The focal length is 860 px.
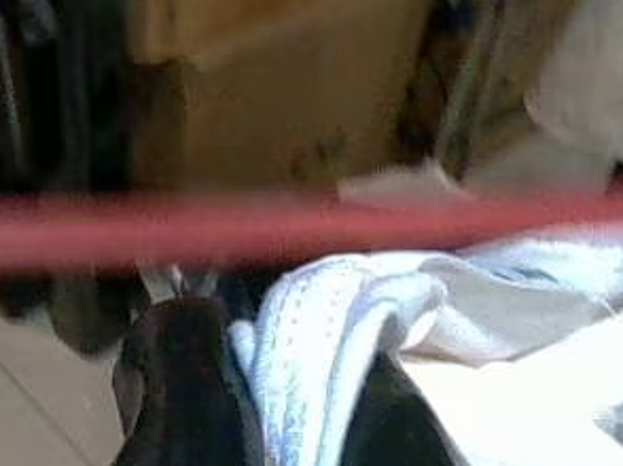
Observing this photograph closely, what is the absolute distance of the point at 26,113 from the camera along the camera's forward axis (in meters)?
1.176

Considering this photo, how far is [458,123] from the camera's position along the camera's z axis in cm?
121.0

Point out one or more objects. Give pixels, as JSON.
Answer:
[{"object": "white cloth garment", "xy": [583, 399]}]

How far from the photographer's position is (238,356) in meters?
0.076

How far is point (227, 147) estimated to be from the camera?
1071 millimetres

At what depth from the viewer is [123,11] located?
89.7cm

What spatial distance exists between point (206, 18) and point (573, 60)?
0.410 m

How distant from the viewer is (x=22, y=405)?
1017mm

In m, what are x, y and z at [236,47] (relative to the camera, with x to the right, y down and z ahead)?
(-0.089, -0.213, 0.989)

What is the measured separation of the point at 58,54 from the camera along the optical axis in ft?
2.921

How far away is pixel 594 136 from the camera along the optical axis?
82.8 centimetres

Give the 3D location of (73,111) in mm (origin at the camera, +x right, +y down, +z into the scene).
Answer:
(-263, -135, 917)
